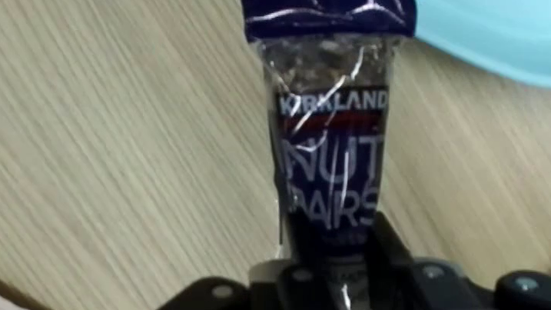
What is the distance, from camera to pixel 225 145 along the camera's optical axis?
0.251m

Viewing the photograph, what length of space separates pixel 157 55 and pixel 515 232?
174 millimetres

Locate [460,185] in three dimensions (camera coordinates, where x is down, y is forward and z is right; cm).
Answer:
(1.4, 24.8, 7.9)

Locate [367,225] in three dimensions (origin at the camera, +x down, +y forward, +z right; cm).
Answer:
(1.9, 15.1, 2.4)

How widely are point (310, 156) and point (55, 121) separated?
157 mm

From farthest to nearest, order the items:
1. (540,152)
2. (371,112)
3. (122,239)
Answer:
(122,239) → (540,152) → (371,112)

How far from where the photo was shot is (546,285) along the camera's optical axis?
0.123m

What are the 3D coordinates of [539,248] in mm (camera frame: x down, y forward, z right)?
(41, 251, 114)

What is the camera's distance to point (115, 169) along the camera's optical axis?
0.846 ft

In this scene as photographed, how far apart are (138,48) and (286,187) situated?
0.127 meters

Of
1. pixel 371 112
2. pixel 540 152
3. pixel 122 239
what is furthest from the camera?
pixel 122 239

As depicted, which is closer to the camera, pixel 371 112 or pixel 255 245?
pixel 371 112

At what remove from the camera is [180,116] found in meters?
0.250

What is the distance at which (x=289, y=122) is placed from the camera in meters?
0.144

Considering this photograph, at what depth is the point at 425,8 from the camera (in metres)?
0.228

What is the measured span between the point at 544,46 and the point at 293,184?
0.136 metres

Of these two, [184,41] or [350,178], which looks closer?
[350,178]

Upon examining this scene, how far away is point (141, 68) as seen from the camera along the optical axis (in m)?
0.247

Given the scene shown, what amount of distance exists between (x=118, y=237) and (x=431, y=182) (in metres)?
0.147

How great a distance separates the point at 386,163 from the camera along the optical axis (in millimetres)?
248

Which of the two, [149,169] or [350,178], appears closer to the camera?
[350,178]

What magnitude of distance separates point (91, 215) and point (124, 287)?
1.58 inches

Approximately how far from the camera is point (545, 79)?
0.674ft
